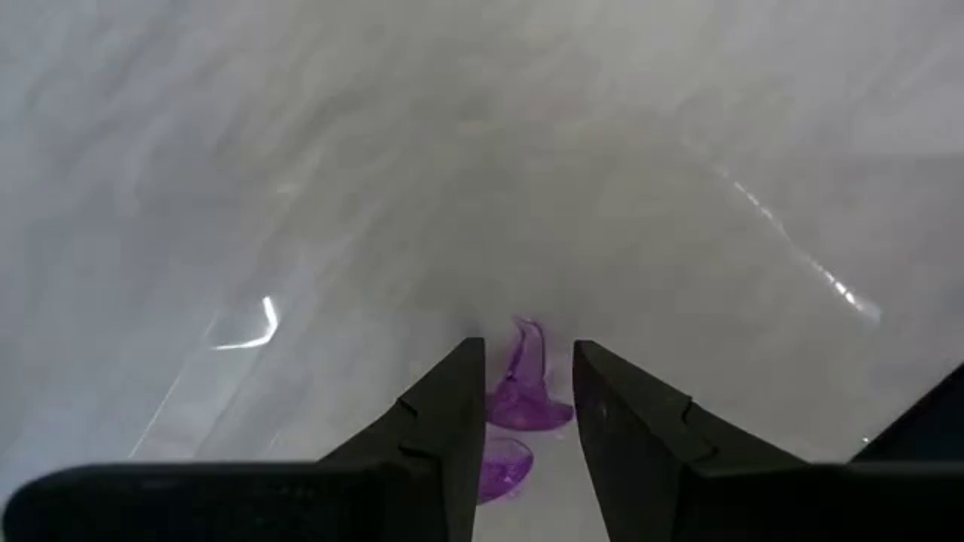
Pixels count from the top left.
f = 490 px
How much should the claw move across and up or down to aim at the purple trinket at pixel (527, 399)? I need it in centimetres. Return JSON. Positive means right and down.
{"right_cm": 0.0, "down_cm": 1.3}
